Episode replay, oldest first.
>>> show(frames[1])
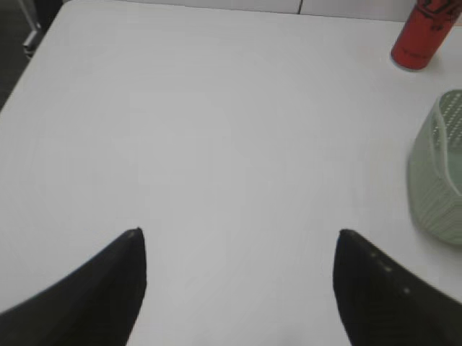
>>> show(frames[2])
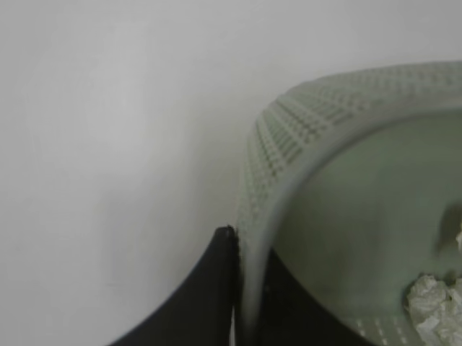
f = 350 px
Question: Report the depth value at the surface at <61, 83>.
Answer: 189 mm

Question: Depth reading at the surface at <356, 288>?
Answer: 193 mm

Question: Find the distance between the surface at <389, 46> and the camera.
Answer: 217 mm

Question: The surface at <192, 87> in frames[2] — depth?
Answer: 202 mm

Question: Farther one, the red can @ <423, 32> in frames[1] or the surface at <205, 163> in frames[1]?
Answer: The red can @ <423, 32> in frames[1]

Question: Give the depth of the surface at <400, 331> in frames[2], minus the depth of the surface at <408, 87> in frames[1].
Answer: -336 mm

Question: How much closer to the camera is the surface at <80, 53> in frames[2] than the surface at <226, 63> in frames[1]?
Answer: 329 mm

